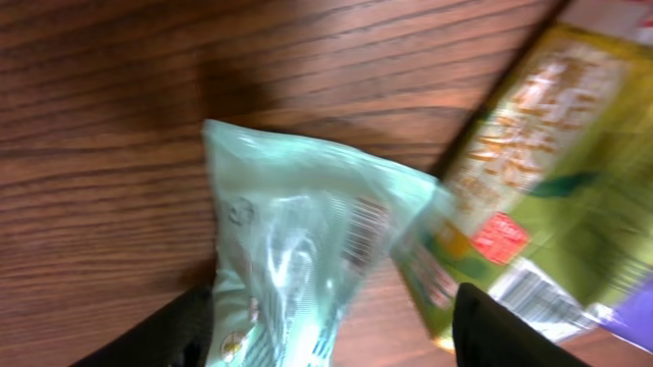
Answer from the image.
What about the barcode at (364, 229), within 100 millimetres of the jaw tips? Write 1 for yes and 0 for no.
1

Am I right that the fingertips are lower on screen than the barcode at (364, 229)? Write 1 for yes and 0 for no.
1

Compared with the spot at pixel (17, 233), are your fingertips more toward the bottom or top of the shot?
bottom

